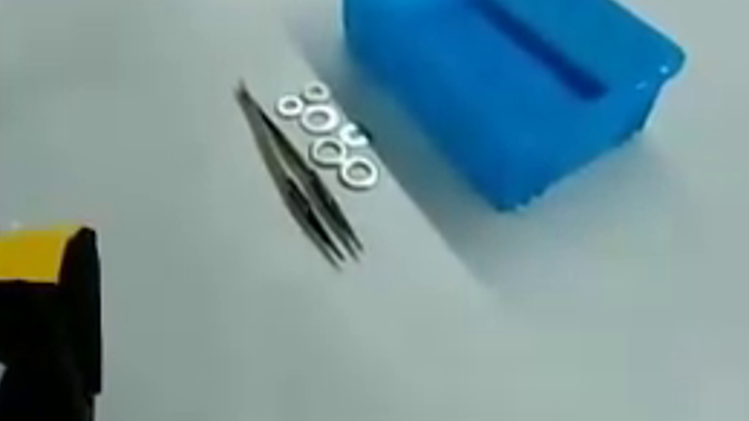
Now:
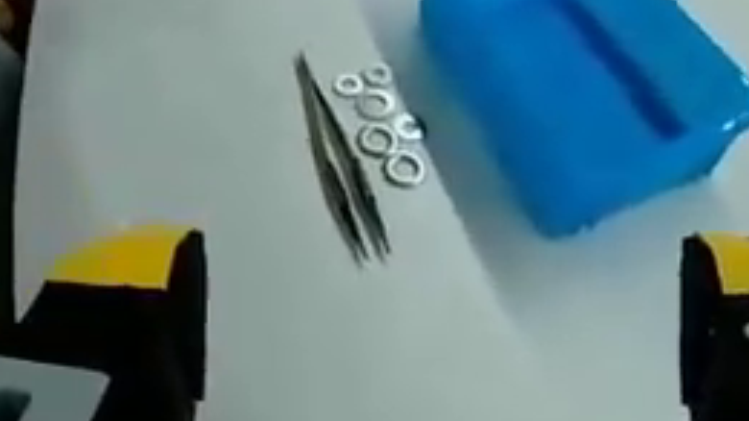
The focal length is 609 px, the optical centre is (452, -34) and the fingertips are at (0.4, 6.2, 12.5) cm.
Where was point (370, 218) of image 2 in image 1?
[337, 223]
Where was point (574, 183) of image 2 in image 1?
[517, 159]
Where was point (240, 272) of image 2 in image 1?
[223, 292]
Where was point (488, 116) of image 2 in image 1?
[425, 113]
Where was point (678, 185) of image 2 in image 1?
[615, 145]
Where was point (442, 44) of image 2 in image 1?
[370, 54]
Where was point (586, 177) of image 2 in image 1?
[527, 152]
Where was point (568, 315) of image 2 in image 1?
[528, 279]
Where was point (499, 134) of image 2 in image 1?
[439, 126]
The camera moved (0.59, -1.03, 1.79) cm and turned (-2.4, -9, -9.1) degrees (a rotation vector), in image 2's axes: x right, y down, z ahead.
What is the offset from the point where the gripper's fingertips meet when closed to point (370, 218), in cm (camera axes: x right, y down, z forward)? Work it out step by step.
Match in image 1: (337, 223)
Lens distortion: large, but it mostly cancels out here
Without the rotation = (337, 223) rotated by (2.4, 9, 9.1) degrees = (399, 175)
Parallax in y = 175 - 218 = -43 px
Pixels from centre = 175 - (-34) = 209 px
Depth = (focal length * move down - pixels from centre * move ahead) / parallax = (609 * (-1.03) - 209 * 1.79) / (-43) = (-627.27 - 374.11) / (-43) = -1001.38 / (-43) = 23.3 cm
Right of the camera ≈ -3.3 cm
Down from the camera ≈ 10.3 cm
From the fingertips = (right, down, depth) - fingertips = (-3.3, 10.3, 23.3) - (0.4, 6.2, 12.5) = (-3.7, 4.1, 10.8) cm
Would closing now pinch that exact spot? no
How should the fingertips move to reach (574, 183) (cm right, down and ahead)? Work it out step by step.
Match in image 1: (517, 159)
Lens distortion: too large to triangulate
Depth ≈ 21.5 cm
Right of the camera ≈ 4.6 cm
Down from the camera ≈ 8.1 cm
From the fingertips = (right, down, depth) - fingertips = (4.6, 8.1, 21.5) - (0.4, 6.2, 12.5) = (4.2, 1.9, 9.0) cm
Would closing now pinch that exact spot? no
